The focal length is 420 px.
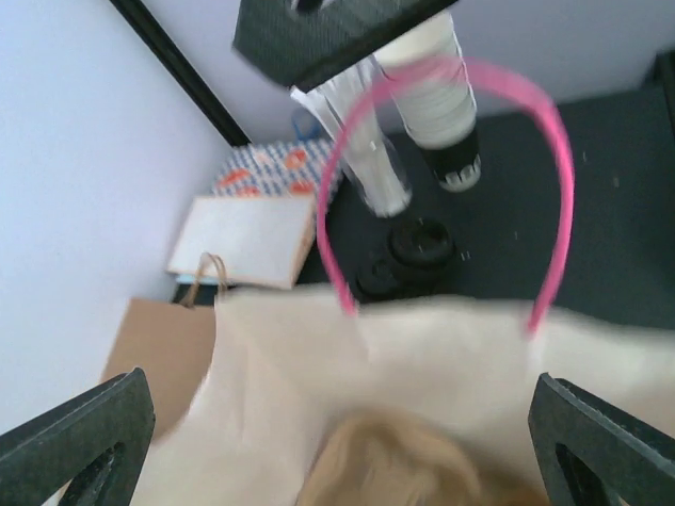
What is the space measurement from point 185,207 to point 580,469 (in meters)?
0.784

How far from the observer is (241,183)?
769mm

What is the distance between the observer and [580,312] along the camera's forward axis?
42.1 cm

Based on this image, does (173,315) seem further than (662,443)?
Yes

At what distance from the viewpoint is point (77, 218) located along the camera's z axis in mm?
608

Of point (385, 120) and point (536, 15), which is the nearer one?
point (536, 15)

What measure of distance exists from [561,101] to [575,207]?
0.191 meters

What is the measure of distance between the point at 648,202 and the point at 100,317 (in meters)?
0.741

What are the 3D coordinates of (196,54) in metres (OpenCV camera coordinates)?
(-0.253, -0.356, 0.748)

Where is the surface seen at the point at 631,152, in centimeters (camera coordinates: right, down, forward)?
(35.2, -12.0, 49.4)

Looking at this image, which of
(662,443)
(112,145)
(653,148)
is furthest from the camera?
(112,145)

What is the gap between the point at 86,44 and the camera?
0.627 m

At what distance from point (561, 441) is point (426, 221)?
1.493 ft

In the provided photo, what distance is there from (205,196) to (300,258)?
0.323 metres

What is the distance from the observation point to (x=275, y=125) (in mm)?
850

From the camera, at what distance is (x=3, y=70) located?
0.534 metres

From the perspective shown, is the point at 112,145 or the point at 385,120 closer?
the point at 112,145

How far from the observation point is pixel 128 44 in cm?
68.9

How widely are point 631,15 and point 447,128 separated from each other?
295 millimetres

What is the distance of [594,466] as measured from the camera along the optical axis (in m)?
0.071

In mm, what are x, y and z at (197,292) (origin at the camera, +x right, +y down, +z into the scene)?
(-229, 65, 686)

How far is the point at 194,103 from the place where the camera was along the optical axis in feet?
2.644

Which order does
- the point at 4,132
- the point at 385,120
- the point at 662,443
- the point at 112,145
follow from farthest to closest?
1. the point at 385,120
2. the point at 112,145
3. the point at 4,132
4. the point at 662,443
